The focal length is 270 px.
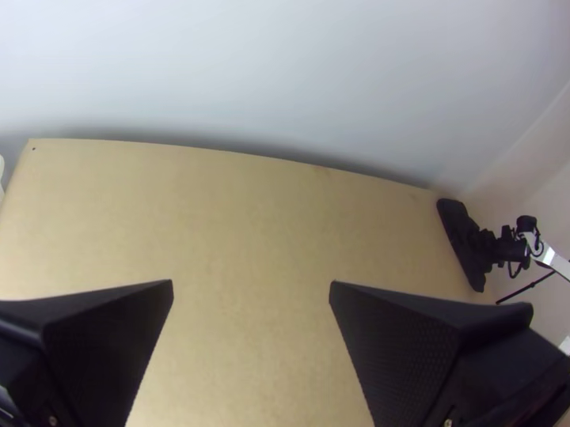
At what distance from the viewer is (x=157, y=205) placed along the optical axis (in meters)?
0.379

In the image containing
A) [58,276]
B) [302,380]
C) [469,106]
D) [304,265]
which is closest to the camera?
[58,276]

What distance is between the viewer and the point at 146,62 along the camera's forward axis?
0.401 m

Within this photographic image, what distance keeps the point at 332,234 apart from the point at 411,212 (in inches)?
11.73

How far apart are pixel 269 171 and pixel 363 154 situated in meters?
0.362

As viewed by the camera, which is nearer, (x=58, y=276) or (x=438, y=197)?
(x=58, y=276)

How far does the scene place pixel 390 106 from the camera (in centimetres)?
61.1

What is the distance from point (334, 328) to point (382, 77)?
0.523 metres

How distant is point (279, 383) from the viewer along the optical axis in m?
0.315

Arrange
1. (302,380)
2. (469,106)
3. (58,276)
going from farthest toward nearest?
(469,106) → (302,380) → (58,276)

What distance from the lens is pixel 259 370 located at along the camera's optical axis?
31.5 centimetres

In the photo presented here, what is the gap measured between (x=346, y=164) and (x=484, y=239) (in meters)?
0.514

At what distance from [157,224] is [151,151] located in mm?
148

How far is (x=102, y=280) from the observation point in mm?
288

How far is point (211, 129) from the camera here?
0.575 meters

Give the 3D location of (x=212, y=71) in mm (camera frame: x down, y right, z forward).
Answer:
(-273, -131, 458)

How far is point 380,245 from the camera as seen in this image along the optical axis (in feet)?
1.768

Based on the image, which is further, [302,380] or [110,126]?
[110,126]

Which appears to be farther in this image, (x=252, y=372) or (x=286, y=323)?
(x=286, y=323)

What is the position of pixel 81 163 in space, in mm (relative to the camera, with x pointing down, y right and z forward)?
(-87, -334, 355)

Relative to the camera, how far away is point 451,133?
0.736m

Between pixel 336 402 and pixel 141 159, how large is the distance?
49.9 centimetres

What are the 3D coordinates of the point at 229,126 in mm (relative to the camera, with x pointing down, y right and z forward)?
(-195, -121, 581)
